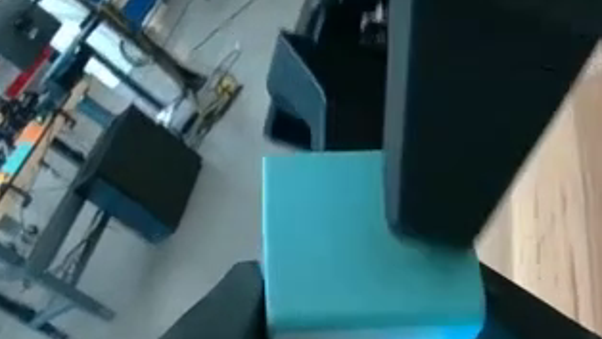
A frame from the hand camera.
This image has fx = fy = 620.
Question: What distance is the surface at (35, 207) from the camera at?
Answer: Approximately 376.3 cm.

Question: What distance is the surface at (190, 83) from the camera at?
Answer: Approximately 491.7 cm.

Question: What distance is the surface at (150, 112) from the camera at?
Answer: Approximately 486.9 cm.

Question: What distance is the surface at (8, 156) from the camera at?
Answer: Approximately 413.2 cm.

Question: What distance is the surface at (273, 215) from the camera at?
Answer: Approximately 9.0 cm.

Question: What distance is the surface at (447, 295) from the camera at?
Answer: Approximately 8.4 cm.

